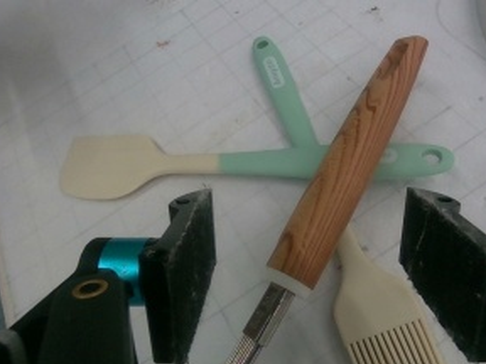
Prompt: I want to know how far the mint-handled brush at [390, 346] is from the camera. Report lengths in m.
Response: 0.133 m, roughly.

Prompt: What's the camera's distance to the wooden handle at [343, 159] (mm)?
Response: That's 139 mm.

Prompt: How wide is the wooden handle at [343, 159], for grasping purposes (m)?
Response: That'd be about 0.019 m.

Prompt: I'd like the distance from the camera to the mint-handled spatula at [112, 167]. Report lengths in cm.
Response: 20.6 cm, roughly.

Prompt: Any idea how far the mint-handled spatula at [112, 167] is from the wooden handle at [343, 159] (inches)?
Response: About 5.3 in apart.

